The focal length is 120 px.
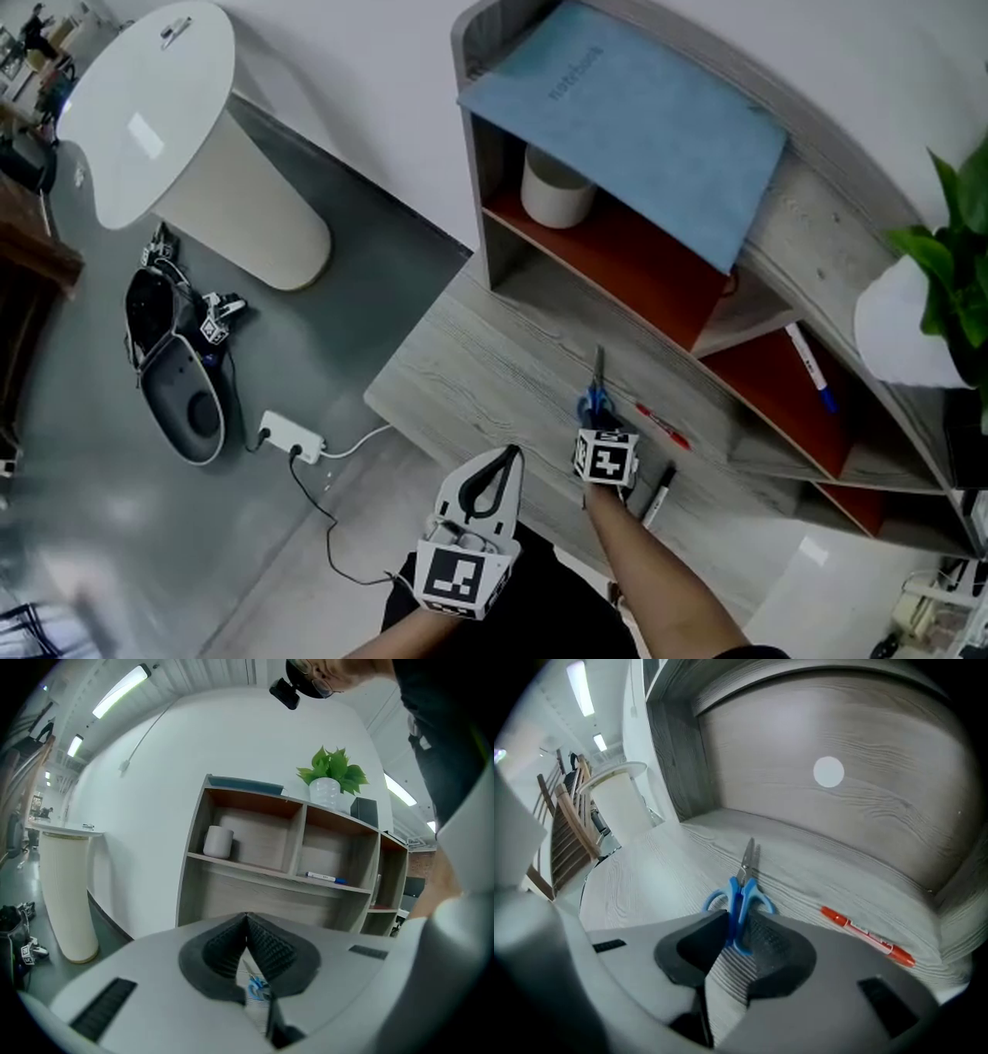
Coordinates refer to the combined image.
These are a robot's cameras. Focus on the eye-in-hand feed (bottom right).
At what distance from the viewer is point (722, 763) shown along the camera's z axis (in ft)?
0.82

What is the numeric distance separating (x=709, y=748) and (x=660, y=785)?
82.6 cm

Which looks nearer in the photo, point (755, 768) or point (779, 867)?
point (779, 867)

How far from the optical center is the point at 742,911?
0.373 feet

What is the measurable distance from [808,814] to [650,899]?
0.29 metres

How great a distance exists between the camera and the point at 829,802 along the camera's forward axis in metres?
0.16

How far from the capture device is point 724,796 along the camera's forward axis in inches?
12.31

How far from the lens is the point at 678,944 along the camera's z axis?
48mm

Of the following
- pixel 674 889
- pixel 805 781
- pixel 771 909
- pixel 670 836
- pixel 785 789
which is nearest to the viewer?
pixel 771 909

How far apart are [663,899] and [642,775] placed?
1.80 metres

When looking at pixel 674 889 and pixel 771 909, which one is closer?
pixel 771 909

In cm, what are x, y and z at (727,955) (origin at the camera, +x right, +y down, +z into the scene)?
(-1.2, 10.6, 9.8)

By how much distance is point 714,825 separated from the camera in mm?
261

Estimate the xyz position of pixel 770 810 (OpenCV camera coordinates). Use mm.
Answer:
(69, -99, 250)

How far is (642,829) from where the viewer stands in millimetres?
716

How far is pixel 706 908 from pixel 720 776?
317 millimetres

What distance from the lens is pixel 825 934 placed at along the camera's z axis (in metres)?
0.05
